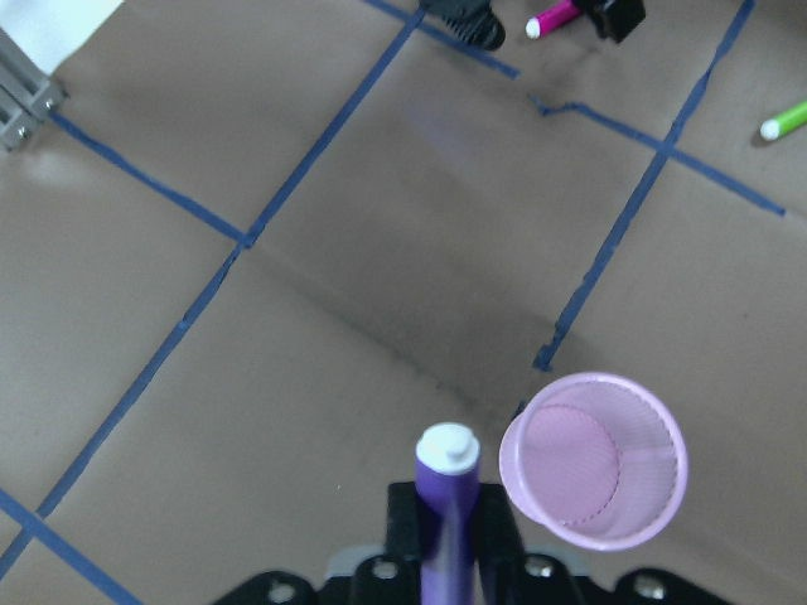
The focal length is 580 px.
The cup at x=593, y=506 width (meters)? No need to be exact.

0.09 meters

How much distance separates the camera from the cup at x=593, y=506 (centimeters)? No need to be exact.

38 centimeters

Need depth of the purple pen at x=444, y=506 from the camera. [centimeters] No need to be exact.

14 centimeters

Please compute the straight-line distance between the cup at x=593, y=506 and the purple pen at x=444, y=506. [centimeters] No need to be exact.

28 centimeters

